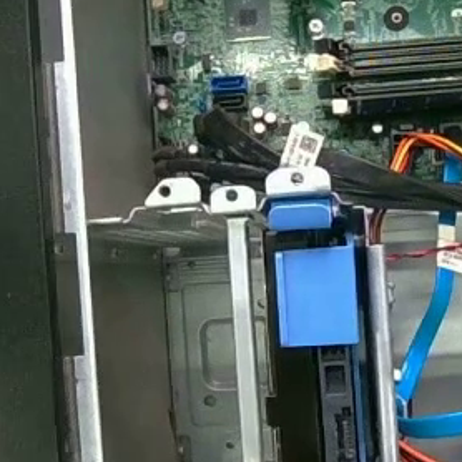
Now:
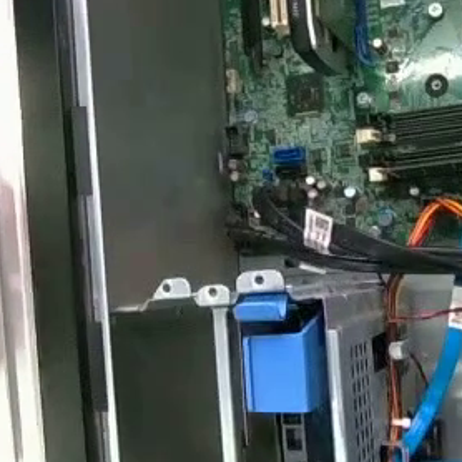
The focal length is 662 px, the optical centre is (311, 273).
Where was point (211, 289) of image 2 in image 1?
[230, 192]
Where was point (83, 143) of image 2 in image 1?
out of view
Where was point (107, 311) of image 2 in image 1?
[83, 219]
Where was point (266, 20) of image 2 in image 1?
out of view
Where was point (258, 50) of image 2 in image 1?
out of view
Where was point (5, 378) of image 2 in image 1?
out of view
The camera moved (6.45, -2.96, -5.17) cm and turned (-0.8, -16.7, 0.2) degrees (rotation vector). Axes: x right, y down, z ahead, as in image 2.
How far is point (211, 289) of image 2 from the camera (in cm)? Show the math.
Same point in image 1: (230, 192)
Lens distortion: small
With the camera's turn undone = (230, 192) rotated by (0.8, 16.7, -0.2) degrees = (424, 182)
Shift in x = 424 - 211 = 213 px
Pixels from centre = 424 - 311 = 113 px
Depth = (focal length · move right - pixels from centre · move ahead) / shift = (662 · 6.45 - 113 · (-5.17)) / 213 = (4269.9 - (-584.21)) / 213 = 4854.11 / 213 = 22.8 cm
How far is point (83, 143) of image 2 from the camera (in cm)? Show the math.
Same point in image 1: out of view, so can't triangulate
Estimated depth ≈ 23.3 cm
